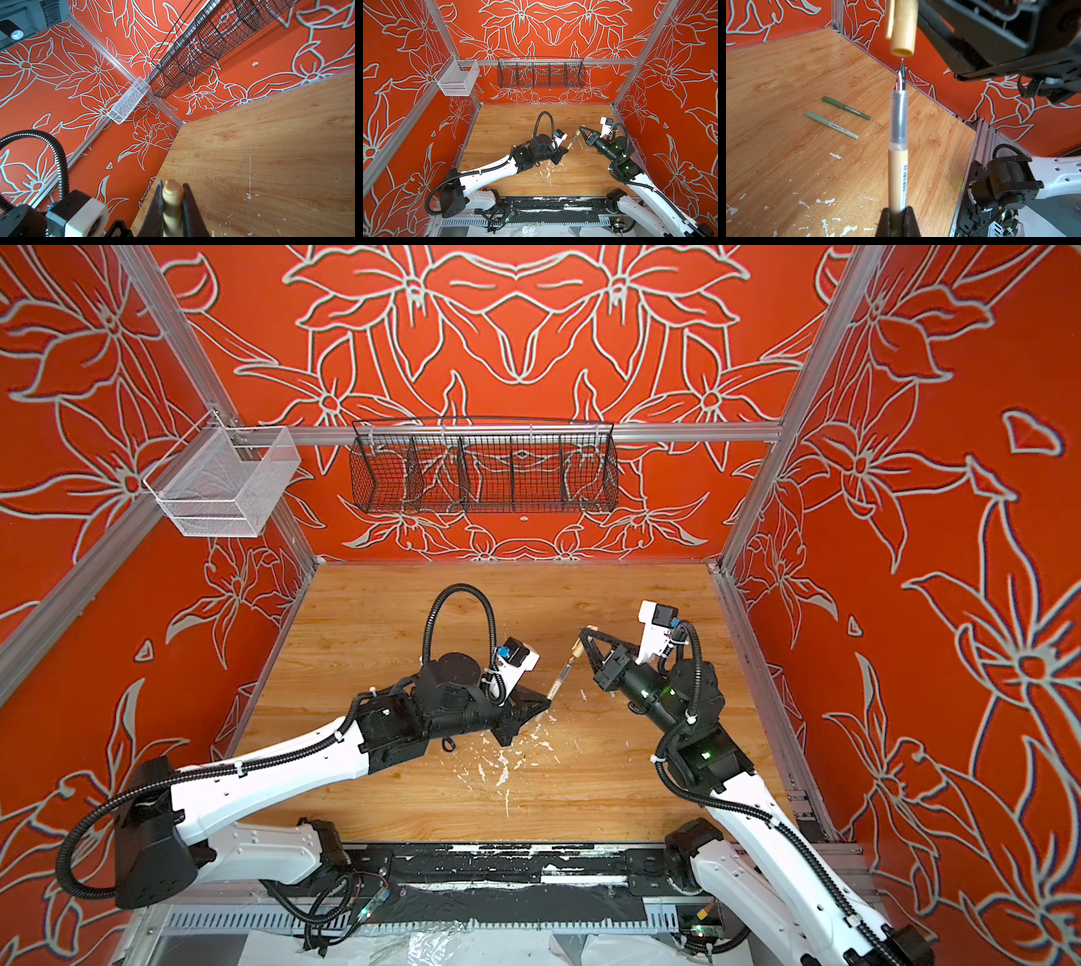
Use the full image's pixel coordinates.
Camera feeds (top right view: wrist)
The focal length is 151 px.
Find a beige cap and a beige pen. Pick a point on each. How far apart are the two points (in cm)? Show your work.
Beige cap: pixel (903, 28), depth ≈ 7.6 cm
Beige pen: pixel (898, 177), depth ≈ 8.3 cm
Offset across the image ≈ 7.2 cm
Depth offset = 8.3 - 7.6 = 0.7 cm
Total distance = √(offset across the image² + depth offset²) = √(7.2² + 0.7²) = 7.2 cm
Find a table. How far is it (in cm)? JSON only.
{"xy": [745, 104], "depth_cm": 34.5}
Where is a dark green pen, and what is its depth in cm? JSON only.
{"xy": [846, 108], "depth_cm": 41.7}
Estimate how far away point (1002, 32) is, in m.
0.074
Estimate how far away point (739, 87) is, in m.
0.362
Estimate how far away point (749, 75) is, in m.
0.390
